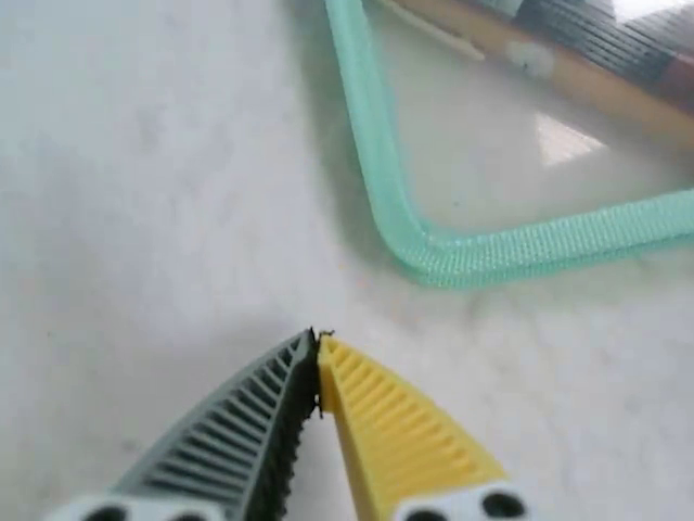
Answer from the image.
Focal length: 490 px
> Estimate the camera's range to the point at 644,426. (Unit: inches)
5 inches
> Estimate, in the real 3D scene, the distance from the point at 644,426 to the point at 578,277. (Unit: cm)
4 centimetres
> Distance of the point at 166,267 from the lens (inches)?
6 inches
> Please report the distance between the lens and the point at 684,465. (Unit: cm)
13 centimetres
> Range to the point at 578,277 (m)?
0.14 metres
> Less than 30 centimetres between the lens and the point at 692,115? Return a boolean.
true
